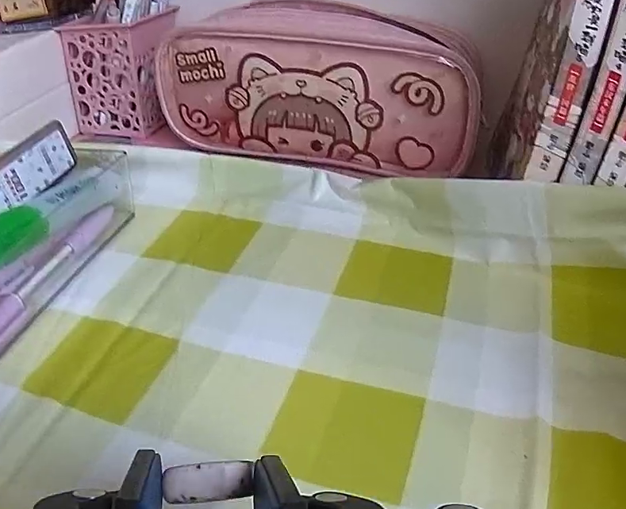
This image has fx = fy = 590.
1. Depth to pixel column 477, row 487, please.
19.9 cm
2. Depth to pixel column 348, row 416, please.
22.8 cm
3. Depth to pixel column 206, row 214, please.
35.7 cm
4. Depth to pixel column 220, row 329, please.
27.0 cm
